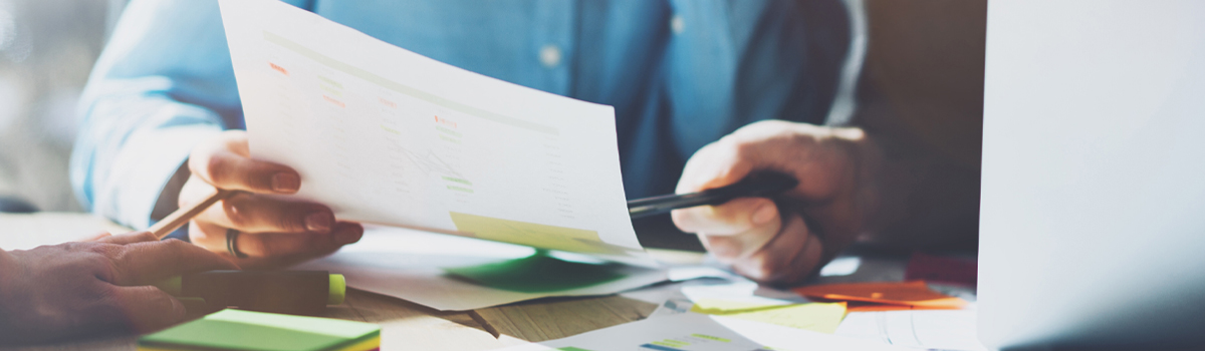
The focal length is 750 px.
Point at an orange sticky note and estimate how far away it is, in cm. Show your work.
Position in the image: (885, 295)
Endpoints: (795, 289), (965, 301)
Span in pixels = sqrt((965 - 795)^2 + (301 - 289)^2) = 170 px
Physical span ≈ 9.7 cm
Depth = focal length * physical span / span in pixels = 750 * 9.7 / 170 = 42.8 cm
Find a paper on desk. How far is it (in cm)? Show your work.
Position in the image: (430, 273)
Endpoints: (300, 266), (662, 280)
Span in pixels = sqrt((662 - 300)^2 + (280 - 266)^2) = 362 px
Physical span ≈ 21.5 cm
Depth = focal length * physical span / span in pixels = 750 * 21.5 / 362 = 44.5 cm
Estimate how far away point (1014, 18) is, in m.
0.267
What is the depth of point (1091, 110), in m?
0.263
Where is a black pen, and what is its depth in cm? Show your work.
Position in the image: (715, 195)
Endpoints: (628, 211), (797, 181)
Span in pixels = sqrt((797 - 628)^2 + (211 - 181)^2) = 172 px
Physical span ≈ 10.4 cm
Depth = focal length * physical span / span in pixels = 750 * 10.4 / 172 = 45.3 cm
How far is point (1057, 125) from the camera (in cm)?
26.6
